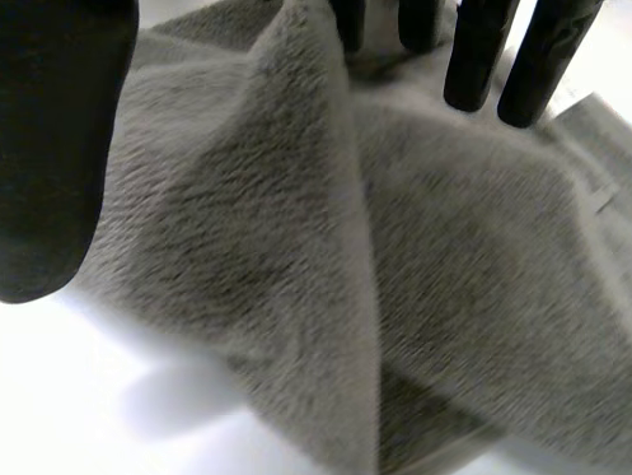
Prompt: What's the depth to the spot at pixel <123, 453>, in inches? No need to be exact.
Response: 6

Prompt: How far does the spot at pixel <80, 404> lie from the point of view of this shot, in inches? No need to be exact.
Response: 7

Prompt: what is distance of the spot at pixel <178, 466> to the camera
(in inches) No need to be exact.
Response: 6

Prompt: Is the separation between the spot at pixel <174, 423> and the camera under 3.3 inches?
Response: no

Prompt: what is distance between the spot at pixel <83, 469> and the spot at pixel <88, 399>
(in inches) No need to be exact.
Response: 1

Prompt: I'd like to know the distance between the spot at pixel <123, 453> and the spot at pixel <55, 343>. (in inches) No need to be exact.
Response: 2

